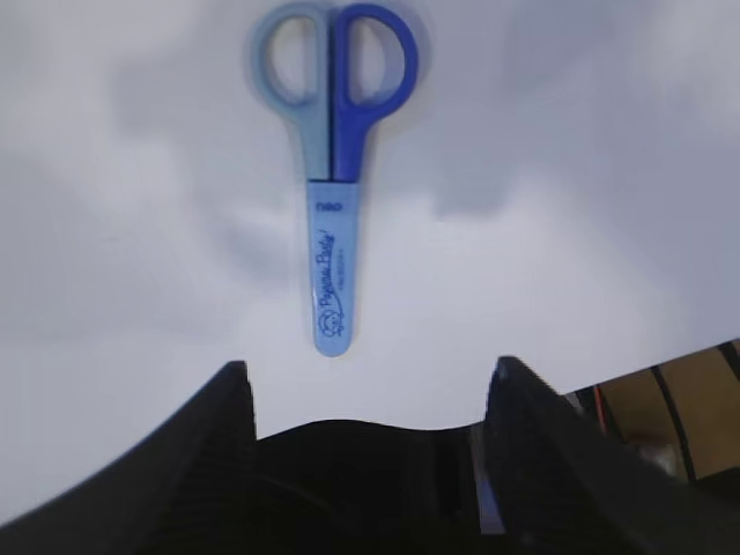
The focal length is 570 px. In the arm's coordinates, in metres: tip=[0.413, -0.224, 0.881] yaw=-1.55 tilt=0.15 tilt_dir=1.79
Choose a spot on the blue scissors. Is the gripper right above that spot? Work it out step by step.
Blue scissors: at (337, 174)
Spot straight below the gripper: (399, 218)
Offset right in the picture ~ -0.021 m
Offset up in the picture ~ 0.017 m
Picture right, in the arm's axes = (cos(yaw), sin(yaw)) = (cos(-1.55), sin(-1.55)) = (0.021, -1.000)
Picture up, in the arm's axes = (-sin(yaw), cos(yaw)) = (1.000, 0.021)
Move = offset right * picture right + offset up * picture up = -0.021 * (0.021, -1.000) + 0.017 * (1.000, 0.021) = (0.017, 0.021) m
Goal = tip + move = (0.413, -0.224) + (0.017, 0.021) = (0.430, -0.203) m
Length of the move = sqrt(0.017**2 + 0.021**2) = 0.027 m
Lined up (within 0.02 m)? 0.027 >= 0.02, so no
